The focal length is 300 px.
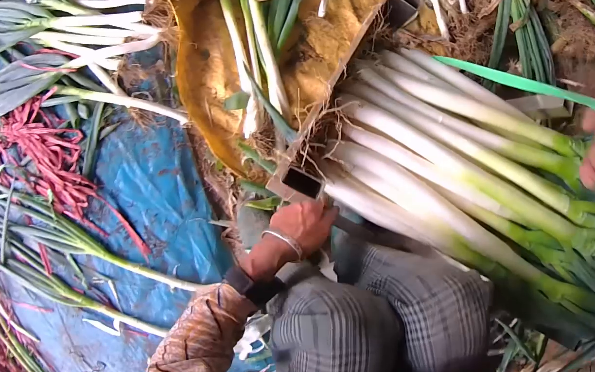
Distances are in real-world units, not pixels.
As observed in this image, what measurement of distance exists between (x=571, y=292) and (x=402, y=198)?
30.2cm

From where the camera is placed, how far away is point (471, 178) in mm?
299

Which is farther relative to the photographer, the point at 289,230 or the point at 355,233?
the point at 355,233

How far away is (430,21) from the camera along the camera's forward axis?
0.617 m

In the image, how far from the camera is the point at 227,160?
2.040 ft

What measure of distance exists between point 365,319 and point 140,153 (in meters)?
0.574

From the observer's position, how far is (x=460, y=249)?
34.3 cm

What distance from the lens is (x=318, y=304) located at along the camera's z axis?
0.800 feet

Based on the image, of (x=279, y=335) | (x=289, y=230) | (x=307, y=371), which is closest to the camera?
(x=307, y=371)

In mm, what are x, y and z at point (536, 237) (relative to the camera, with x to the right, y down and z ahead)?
(302, 82, 292)

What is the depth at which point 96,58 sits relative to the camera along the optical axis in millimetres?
528

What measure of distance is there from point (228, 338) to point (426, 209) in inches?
10.78

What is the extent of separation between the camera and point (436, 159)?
30.5 centimetres

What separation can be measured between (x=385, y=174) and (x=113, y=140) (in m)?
0.587

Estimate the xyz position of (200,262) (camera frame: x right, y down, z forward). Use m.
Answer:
(-0.219, 0.177, 0.640)

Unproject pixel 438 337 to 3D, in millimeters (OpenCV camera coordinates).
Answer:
(111, 132, 206)

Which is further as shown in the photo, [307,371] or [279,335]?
[279,335]

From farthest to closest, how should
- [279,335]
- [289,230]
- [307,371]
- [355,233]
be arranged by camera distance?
1. [355,233]
2. [289,230]
3. [279,335]
4. [307,371]

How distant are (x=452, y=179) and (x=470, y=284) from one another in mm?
133

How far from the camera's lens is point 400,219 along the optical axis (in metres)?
0.354

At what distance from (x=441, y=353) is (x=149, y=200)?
2.005ft

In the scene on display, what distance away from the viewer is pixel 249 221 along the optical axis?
0.612m

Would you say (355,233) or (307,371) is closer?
(307,371)
